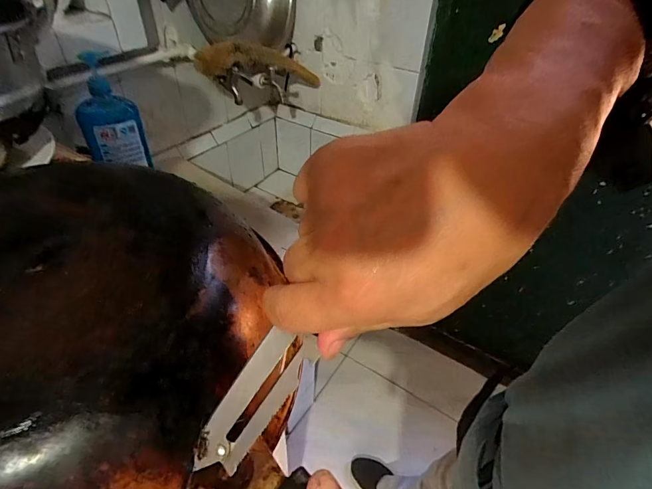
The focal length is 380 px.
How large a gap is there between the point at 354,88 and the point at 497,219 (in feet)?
3.513

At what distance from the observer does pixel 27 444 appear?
0.158 metres

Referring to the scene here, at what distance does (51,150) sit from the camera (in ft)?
1.535

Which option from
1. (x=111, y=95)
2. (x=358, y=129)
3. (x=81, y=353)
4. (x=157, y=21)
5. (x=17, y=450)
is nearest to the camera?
(x=17, y=450)

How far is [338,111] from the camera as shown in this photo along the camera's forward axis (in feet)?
3.892

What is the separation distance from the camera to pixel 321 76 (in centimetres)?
114.8

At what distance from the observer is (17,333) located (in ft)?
0.598

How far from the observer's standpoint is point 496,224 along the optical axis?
0.457 feet

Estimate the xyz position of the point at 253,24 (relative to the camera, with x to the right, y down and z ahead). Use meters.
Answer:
(-0.199, -0.607, 1.041)

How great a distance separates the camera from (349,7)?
3.291 feet

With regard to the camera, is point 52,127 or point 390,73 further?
point 390,73

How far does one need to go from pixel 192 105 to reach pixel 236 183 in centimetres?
29.9

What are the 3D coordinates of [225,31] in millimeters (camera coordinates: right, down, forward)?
(-275, -581, 1031)

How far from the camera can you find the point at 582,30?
165 mm

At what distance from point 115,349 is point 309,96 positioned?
1.155 meters

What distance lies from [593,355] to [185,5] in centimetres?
98.6

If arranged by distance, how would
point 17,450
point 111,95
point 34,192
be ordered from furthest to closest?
point 111,95 > point 34,192 > point 17,450

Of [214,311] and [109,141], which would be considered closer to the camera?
[214,311]

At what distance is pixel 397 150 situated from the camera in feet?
0.503

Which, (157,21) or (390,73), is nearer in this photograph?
(157,21)

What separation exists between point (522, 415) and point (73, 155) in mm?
592

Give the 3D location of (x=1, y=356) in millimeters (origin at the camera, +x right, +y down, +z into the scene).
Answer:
(-150, 52, 175)

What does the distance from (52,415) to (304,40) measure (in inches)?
45.19
